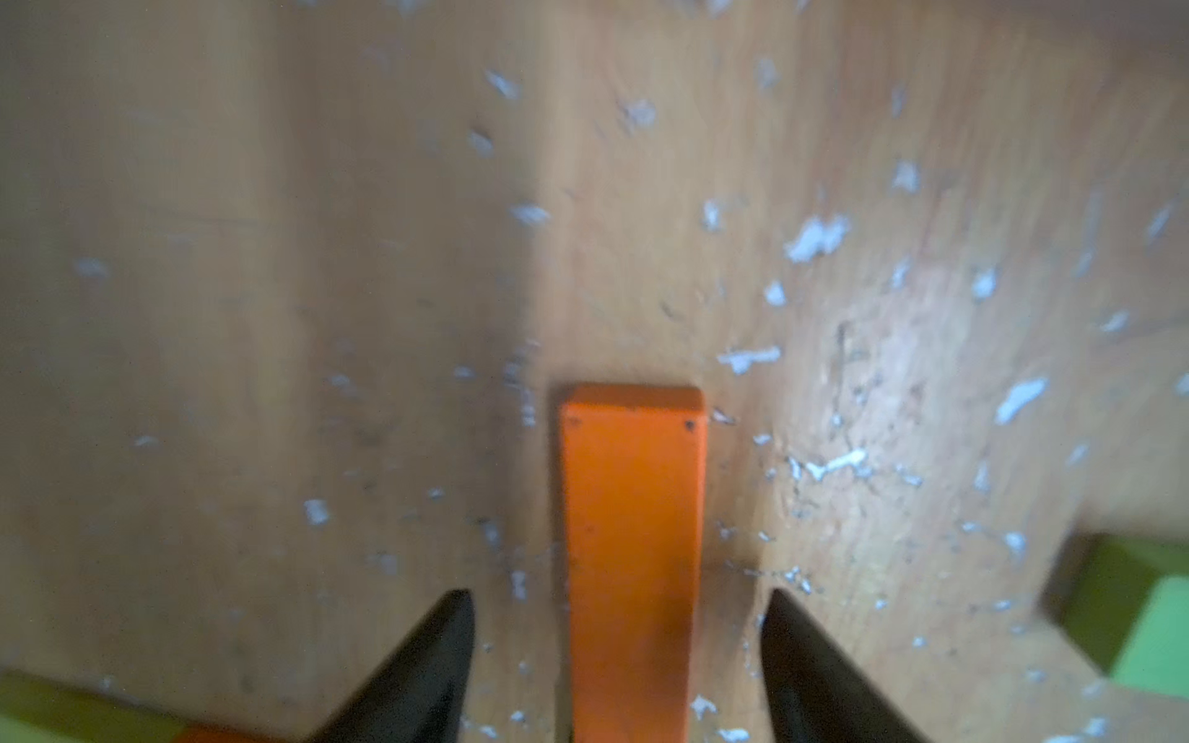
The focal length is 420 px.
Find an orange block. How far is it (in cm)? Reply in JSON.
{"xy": [633, 431], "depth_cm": 8.2}
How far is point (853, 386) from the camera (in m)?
0.086
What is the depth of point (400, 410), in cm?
10.3
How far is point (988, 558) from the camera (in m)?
0.090
